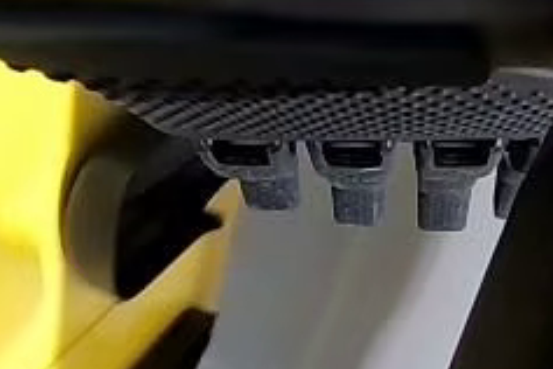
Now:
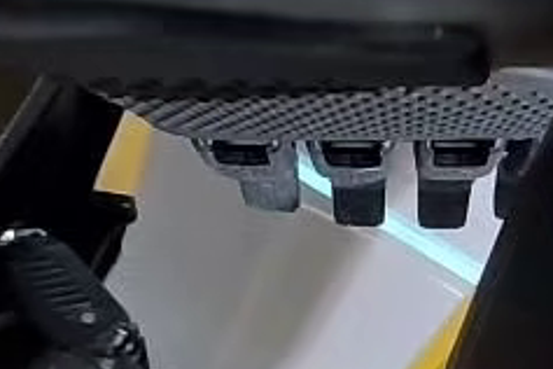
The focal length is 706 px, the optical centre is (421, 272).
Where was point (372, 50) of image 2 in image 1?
on the gripper
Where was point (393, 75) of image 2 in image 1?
on the gripper
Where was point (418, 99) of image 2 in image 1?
on the gripper
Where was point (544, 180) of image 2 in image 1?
on the gripper
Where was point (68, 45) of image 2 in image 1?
on the gripper
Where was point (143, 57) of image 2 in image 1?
on the gripper
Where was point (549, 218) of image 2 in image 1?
on the gripper
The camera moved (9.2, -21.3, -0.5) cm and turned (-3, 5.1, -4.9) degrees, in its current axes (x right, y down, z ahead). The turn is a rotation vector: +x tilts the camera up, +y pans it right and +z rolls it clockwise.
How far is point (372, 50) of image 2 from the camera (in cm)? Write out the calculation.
Same point in image 1: it moves with the camera, so can't triangulate
Depth ≈ 6.2 cm
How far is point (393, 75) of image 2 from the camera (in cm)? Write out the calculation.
Same point in image 1: it moves with the camera, so can't triangulate
Depth ≈ 6.6 cm
